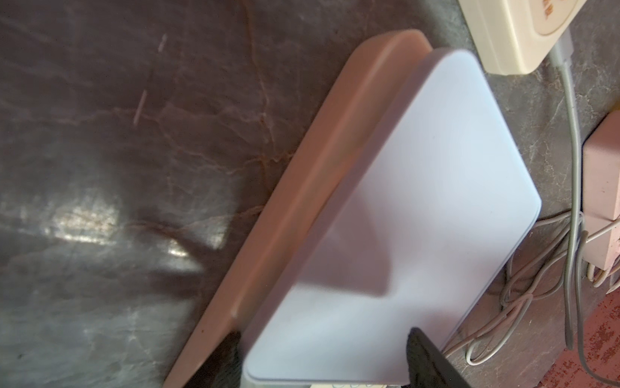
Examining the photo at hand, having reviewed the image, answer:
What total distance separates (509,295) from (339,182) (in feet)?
0.946

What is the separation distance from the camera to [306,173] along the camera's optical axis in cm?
8.7

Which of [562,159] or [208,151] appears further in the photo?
[562,159]

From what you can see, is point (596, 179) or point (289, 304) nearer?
point (289, 304)

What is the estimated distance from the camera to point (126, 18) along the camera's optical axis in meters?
0.068

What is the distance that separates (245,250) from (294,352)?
41 mm

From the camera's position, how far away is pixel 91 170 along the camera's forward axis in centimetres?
7.7

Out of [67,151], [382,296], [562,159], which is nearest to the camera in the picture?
[67,151]

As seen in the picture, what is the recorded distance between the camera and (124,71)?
7.2 centimetres

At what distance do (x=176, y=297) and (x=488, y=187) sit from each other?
0.137 metres

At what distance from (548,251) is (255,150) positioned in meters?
0.326

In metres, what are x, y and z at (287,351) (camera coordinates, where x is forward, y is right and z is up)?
(0.095, -0.008, -0.055)

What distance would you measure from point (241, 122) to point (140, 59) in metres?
0.030

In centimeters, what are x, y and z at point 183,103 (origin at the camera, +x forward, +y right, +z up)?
(8.0, -3.8, 2.6)

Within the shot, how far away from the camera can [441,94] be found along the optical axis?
7.7 cm

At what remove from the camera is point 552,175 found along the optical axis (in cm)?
20.2

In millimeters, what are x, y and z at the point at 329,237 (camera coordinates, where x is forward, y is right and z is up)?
(82, 7, -13)

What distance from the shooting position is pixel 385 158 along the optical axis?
79 millimetres

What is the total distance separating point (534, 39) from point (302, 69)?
103mm

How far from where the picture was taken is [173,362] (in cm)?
11.3

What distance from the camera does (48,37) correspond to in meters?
0.065

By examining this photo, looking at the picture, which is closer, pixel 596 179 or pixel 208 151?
pixel 208 151

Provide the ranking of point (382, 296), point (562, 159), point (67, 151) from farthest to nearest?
point (562, 159) → point (382, 296) → point (67, 151)
